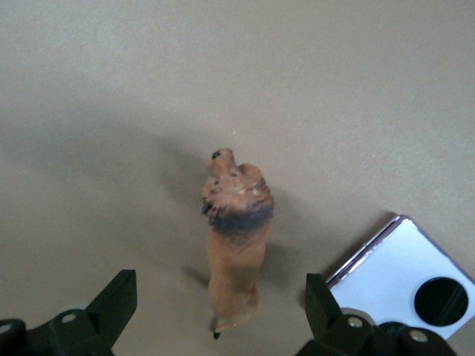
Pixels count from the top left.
end effector lateral offset to the lion at (238, 200) (m; positive means left): -0.01
the lion at (238, 200) offset above or below gripper aim (wrist camera) (m; use signs: + is down): -0.06
